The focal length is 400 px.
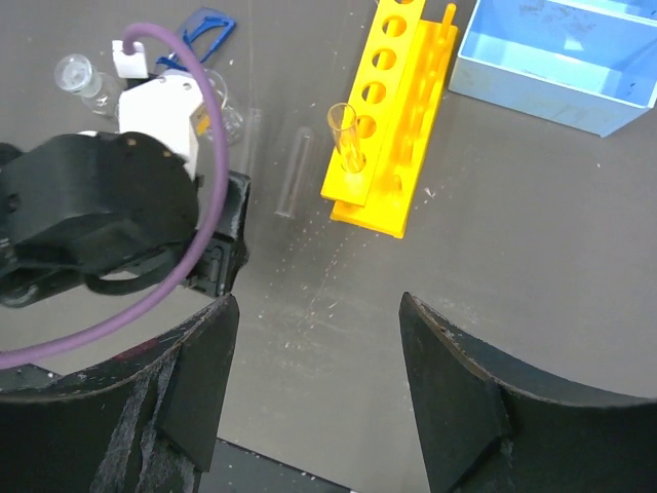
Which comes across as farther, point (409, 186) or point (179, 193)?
point (409, 186)

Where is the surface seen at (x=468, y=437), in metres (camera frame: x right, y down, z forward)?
(0.028, 0.037, 0.080)

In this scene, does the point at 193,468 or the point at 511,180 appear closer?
the point at 193,468

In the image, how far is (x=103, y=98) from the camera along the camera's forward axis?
41.9 centimetres

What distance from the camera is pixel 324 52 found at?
0.454m

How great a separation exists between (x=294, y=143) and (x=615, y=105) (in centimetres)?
30.5

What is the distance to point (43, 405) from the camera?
46 millimetres

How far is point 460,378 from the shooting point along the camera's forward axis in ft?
0.279

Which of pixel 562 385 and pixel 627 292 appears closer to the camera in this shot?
pixel 562 385

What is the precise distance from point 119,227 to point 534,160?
0.394 meters

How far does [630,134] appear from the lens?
0.403m

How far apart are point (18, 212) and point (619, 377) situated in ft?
1.578

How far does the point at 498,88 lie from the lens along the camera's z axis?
0.390 meters

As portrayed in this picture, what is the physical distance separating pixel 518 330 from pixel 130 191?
36.9cm

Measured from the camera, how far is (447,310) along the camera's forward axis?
40.7 cm

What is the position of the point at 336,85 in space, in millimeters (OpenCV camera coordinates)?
(9, -183, 448)

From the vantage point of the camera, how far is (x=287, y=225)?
437 millimetres

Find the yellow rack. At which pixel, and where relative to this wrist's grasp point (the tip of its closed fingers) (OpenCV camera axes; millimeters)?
(394, 123), offset (66, -138, 227)
